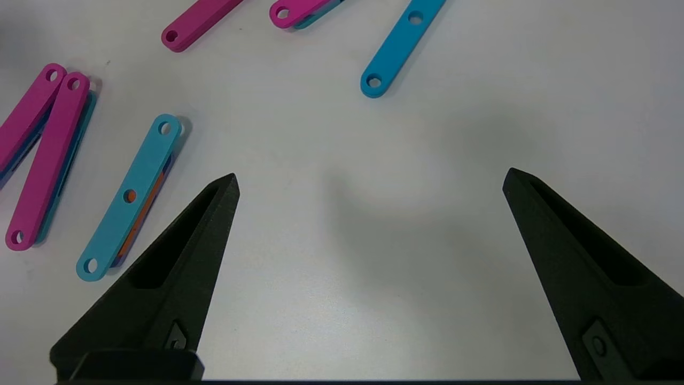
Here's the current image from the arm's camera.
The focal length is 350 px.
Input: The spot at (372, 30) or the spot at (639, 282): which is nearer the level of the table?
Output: the spot at (372, 30)
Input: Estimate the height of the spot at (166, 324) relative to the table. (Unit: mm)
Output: 143 millimeters
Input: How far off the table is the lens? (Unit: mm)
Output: 214 millimeters
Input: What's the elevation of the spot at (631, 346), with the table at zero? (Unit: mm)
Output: 137 millimeters
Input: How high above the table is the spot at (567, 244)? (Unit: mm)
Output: 120 millimeters
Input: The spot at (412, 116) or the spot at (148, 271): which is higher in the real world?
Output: the spot at (148, 271)
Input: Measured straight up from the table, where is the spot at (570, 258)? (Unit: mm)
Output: 121 millimeters
